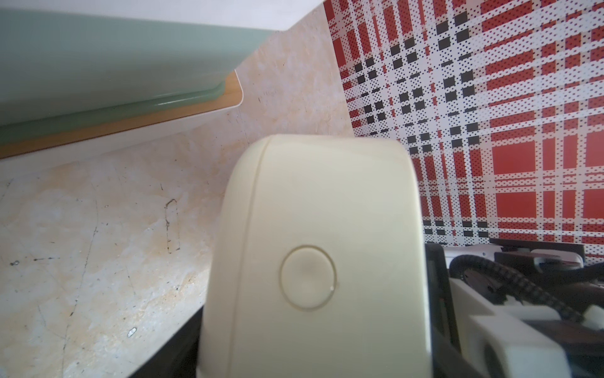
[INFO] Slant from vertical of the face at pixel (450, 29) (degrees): 0
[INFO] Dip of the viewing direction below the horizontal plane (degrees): 41
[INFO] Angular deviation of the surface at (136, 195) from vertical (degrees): 90
